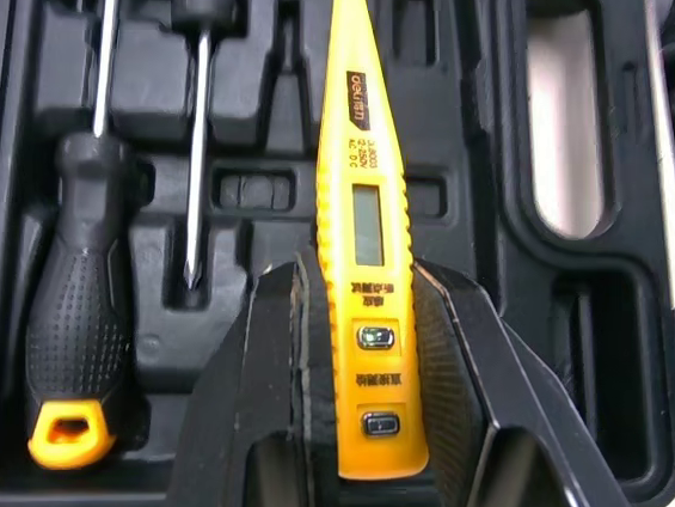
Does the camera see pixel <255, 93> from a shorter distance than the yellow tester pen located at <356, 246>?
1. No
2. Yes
1
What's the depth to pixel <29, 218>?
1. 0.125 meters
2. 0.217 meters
1
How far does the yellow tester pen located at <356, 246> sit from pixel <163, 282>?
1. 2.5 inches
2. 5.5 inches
1
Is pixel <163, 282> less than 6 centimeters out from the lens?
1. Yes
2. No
2
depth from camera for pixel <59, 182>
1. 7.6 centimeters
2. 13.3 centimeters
2
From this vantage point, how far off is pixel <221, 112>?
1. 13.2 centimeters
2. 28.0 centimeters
1
